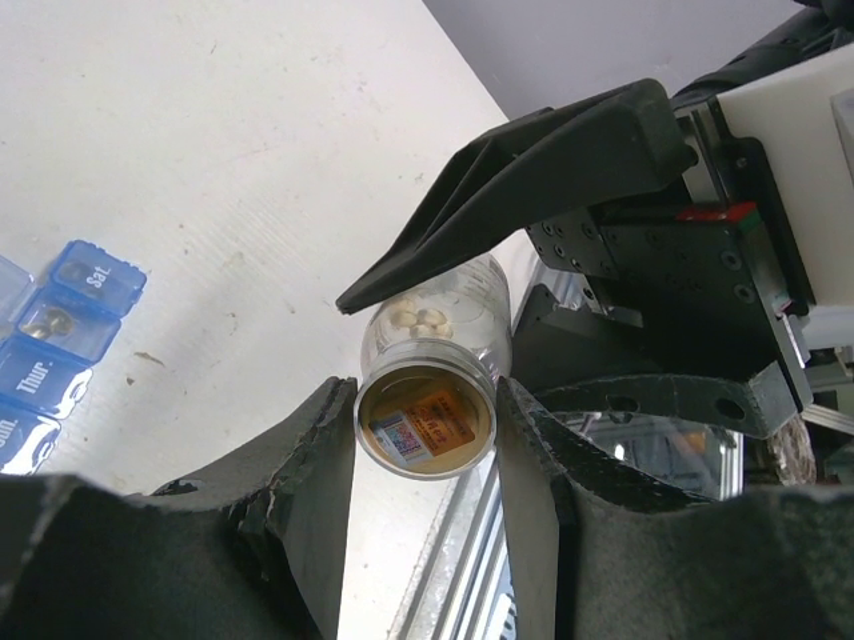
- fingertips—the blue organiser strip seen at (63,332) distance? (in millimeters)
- The gap is 203 millimeters.
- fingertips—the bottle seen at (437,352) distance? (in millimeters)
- The gap is 14 millimeters.
